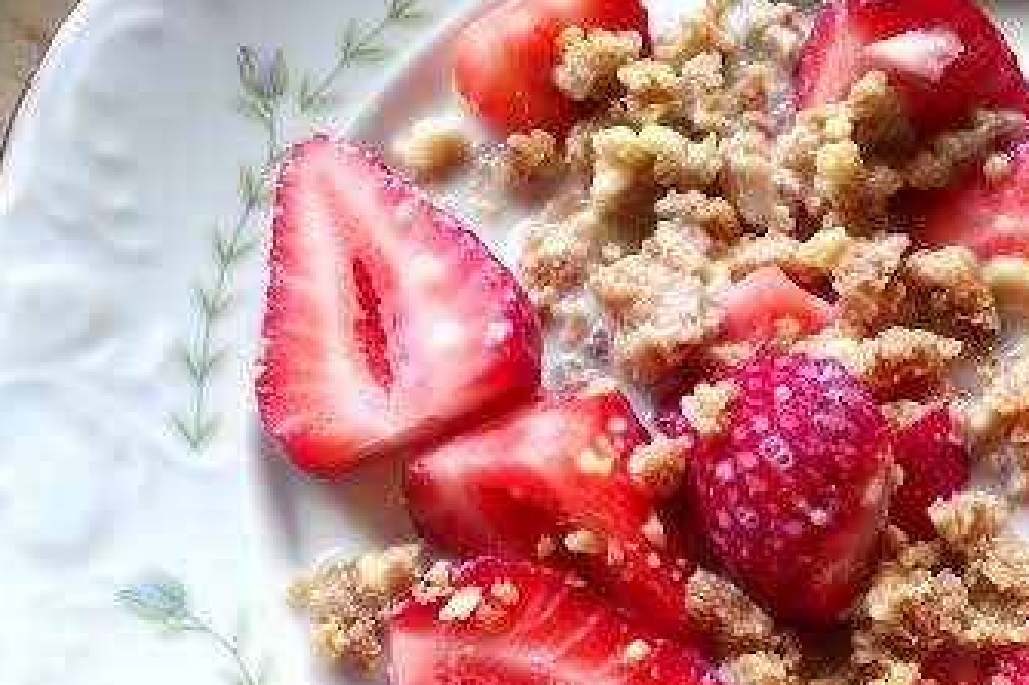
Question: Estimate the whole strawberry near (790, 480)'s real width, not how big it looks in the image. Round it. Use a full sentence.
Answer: The true width of the whole strawberry near (790, 480) is 0.02m.

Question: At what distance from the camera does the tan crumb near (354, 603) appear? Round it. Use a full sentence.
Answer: The range from the camera to the tan crumb near (354, 603) is 0.33m.

